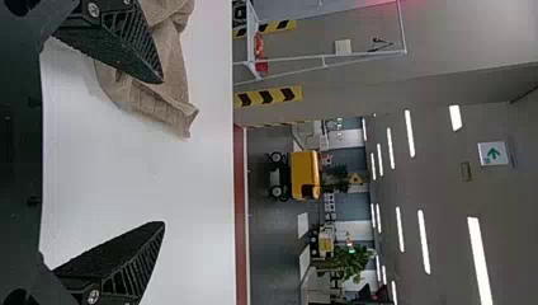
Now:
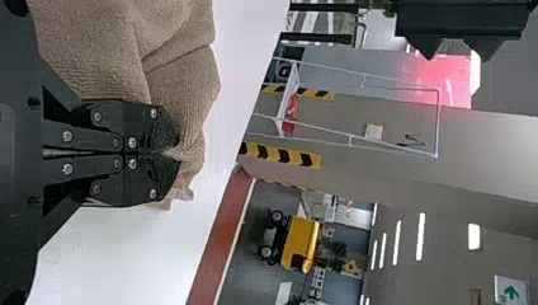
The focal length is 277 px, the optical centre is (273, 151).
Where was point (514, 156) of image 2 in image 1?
[476, 29]
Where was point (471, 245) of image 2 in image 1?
[455, 127]
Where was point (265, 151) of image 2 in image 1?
[248, 98]
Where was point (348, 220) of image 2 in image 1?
[341, 143]
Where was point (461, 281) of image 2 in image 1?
[452, 160]
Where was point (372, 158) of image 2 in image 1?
[348, 72]
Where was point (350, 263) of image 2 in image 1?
[354, 177]
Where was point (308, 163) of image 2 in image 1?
[291, 96]
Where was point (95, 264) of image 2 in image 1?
[169, 188]
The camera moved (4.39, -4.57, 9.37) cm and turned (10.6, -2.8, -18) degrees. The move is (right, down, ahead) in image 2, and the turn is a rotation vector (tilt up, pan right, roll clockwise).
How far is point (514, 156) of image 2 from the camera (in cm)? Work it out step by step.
In image 1: (476, 29)
Lens distortion: small
Corrected for the turn = (476, 29) rotated by (-10.6, 2.8, 18) degrees = (509, 151)
Parallax in x = 509 - 514 = -5 px, too small to triangulate
Depth: about 192.0 cm
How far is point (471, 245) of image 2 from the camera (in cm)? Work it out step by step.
In image 1: (455, 127)
Lens distortion: small
Corrected for the turn = (455, 127) rotated by (-10.6, 2.8, 18) degrees = (469, 241)
Parallax in y = 241 - 245 = -4 px, too small to triangulate
Depth: about 351.1 cm
